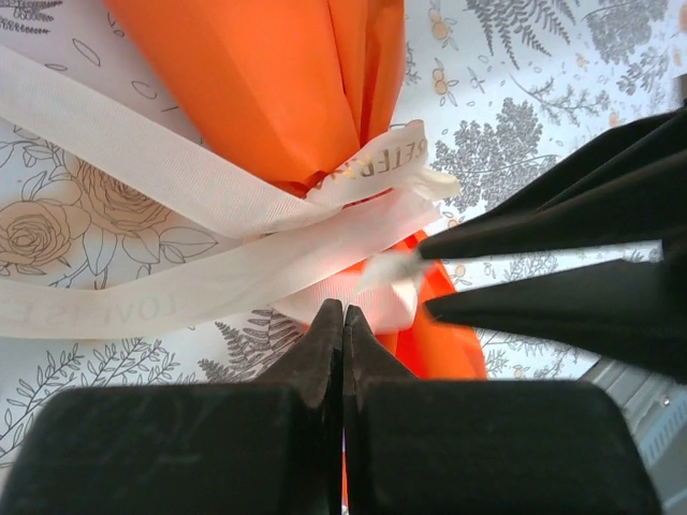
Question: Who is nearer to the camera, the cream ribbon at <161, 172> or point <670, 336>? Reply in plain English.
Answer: Point <670, 336> sits closer.

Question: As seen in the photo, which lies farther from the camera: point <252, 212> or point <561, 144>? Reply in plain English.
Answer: Point <561, 144>, it's more distant.

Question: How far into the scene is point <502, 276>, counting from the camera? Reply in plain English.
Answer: About 11.8 inches from the camera.

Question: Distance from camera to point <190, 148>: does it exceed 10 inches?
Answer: No.

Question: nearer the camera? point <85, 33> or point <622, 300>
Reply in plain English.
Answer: It's point <622, 300>.

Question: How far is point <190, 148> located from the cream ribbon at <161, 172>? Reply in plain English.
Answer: Approximately 0.6 inches.

